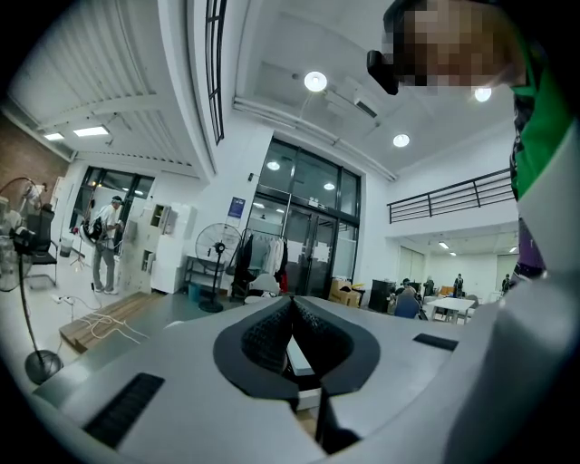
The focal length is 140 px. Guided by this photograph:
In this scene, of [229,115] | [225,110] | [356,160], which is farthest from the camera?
[356,160]

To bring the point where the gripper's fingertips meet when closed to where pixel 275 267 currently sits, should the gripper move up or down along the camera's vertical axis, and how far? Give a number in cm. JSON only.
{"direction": "down", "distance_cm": 74.9}

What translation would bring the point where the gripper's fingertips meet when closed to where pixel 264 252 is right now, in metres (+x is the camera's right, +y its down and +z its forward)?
(-0.649, 0.482, 3.187)

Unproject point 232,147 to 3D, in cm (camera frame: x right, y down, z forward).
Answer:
(-151.1, -218.1, 311.0)

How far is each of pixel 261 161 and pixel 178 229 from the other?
2547mm

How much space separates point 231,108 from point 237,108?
18.1 cm

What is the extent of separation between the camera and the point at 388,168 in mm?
4841

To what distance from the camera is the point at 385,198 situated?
5.000m

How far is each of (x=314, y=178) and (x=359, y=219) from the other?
222.1 centimetres

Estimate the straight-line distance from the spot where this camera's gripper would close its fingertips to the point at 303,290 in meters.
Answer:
4.025

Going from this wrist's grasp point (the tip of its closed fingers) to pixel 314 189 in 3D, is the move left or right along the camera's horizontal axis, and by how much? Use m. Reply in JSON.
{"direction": "right", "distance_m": 0.783}

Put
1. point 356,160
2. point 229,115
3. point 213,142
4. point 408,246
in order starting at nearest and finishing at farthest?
point 213,142 < point 229,115 < point 356,160 < point 408,246

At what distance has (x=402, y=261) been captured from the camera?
4.927 m

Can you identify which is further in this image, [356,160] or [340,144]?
[356,160]

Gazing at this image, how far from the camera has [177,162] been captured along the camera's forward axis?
2.501 meters

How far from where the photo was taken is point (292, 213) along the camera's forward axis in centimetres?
384.8

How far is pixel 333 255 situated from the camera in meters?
4.158

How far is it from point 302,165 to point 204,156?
9.826 ft

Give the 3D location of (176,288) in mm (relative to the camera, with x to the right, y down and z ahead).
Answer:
(-2166, 1106, 2050)

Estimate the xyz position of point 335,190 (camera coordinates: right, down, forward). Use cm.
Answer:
(159.5, -140.3, 459.1)

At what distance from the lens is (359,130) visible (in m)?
4.013

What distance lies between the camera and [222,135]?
289.0cm

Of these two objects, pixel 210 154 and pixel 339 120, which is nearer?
pixel 210 154

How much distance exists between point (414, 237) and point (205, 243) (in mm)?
6569

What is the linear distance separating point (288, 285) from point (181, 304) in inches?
100.88

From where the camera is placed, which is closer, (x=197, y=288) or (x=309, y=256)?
(x=197, y=288)

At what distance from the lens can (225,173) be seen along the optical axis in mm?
2991
